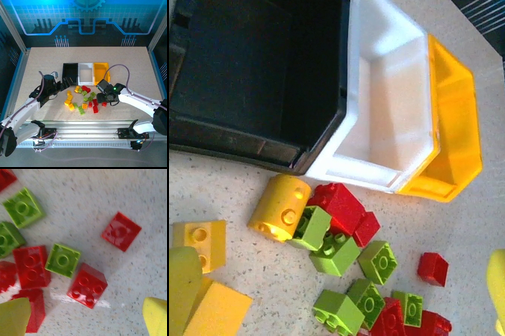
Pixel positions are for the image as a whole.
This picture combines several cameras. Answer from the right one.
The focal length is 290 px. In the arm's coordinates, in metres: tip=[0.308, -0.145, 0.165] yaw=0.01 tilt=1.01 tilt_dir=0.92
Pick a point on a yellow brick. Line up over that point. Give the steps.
Yellow brick: at (280, 208)
Where the gripper would land: (204, 248)
Gap right in the picture ≈ 0.054 m
Gap up in the picture ≈ 0.028 m
Picture right, in the arm's axes = (cos(yaw), sin(yaw)) = (cos(0.01), sin(0.01)) = (1.000, 0.010)
Picture up, in the arm's axes = (-sin(yaw), cos(yaw)) = (-0.010, 1.000)
Move = gap right × picture right + gap up × picture up = 0.054 × (1.000, 0.010) + 0.028 × (-0.010, 1.000) = (0.054, 0.029) m
Target = tip + move = (0.308, -0.145) + (0.054, 0.029) = (0.362, -0.116) m
Distance to move = √(0.054² + 0.029²) = 0.061 m
Lined up before moving (within 0.02 m)? 0.061 ≥ 0.02, so no
